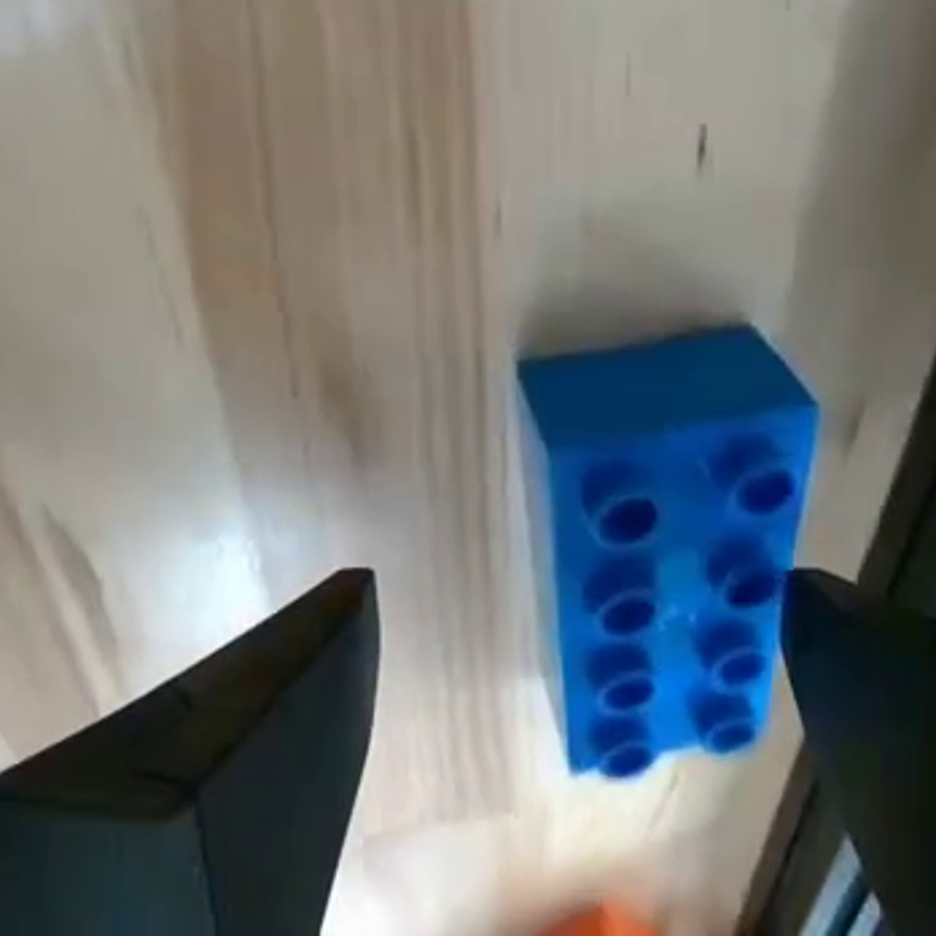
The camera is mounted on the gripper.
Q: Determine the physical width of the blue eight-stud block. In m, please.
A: Around 0.031 metres
